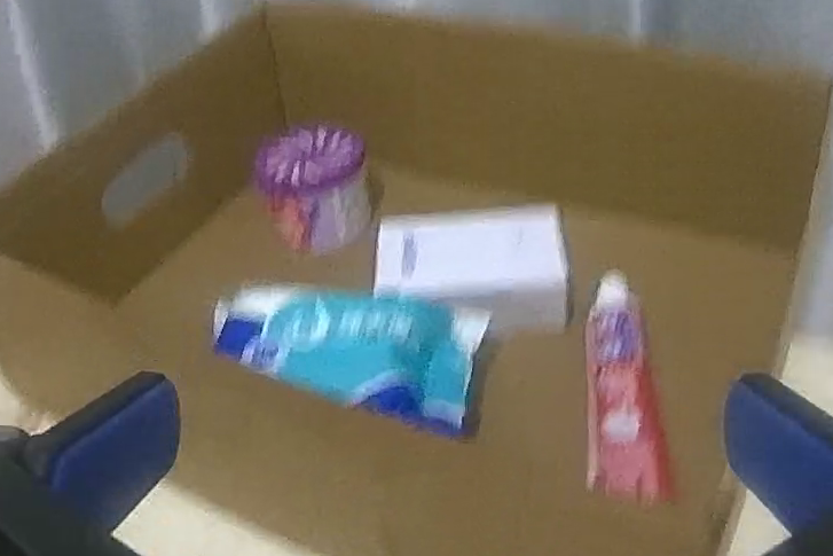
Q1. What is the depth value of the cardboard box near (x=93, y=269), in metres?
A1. 0.497 m

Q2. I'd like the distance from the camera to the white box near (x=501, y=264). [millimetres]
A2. 466 mm

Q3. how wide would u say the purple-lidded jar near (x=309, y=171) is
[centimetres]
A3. 6.7 cm

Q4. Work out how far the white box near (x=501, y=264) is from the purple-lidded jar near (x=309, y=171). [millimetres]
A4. 142 mm

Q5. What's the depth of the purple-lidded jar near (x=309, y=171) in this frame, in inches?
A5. 21.0 in

